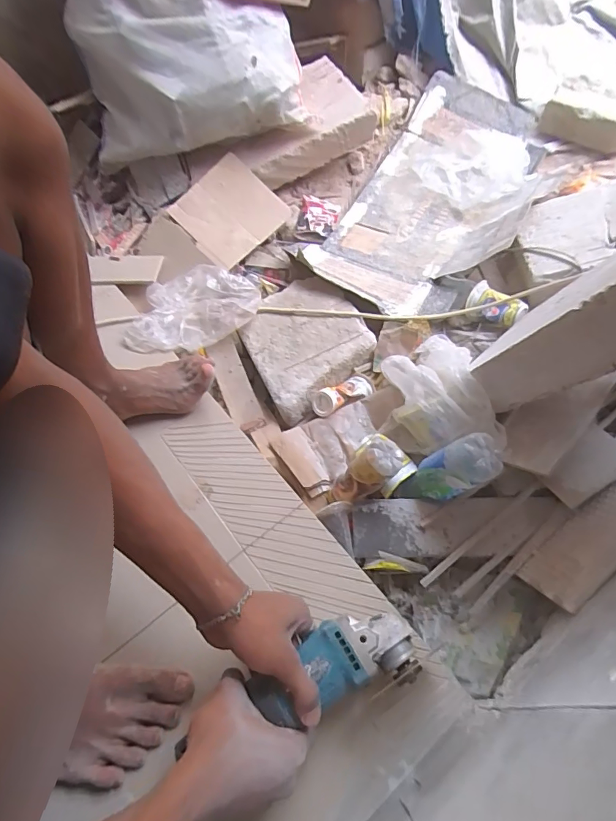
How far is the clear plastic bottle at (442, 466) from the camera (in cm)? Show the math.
Opposite edges: (393, 496), (494, 441)
Physical span ~ 15.3 cm
Span in pixels = sqrt((494 - 393)**2 + (496 - 441)**2) = 115 px
Focal length ~ 450 px
Depth = focal length * physical span / span in pixels = 450 * 15.3 / 115 = 59.9 cm
